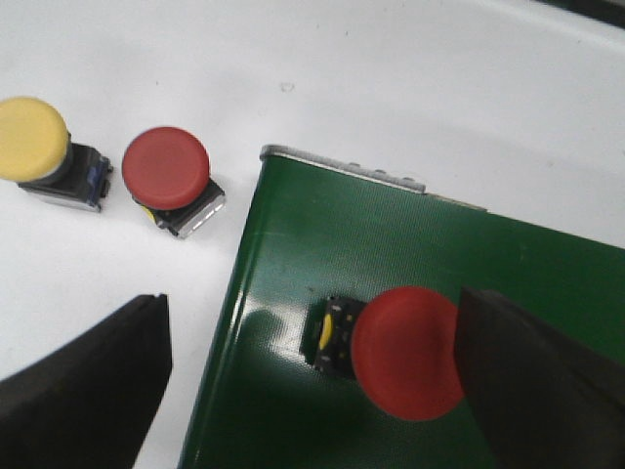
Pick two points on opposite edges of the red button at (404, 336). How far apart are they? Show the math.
Real size ≈ 3.8 cm
Edge pixels: (401, 286), (410, 420)
Size in pixels = sqrt((410 - 401)^2 + (420 - 286)^2) = 134 px
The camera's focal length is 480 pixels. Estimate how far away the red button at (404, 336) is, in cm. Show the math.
Distance = focal length * real size / size in pixels = 480 * 3.8 / 134 = 13.6 cm
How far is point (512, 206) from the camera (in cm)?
31.1
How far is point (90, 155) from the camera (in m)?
0.252
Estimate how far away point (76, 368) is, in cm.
7.6
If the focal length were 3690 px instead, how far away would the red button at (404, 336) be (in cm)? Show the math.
Distance = focal length * real size / size in pixels = 3690 * 3.8 / 134 = 104.6 cm
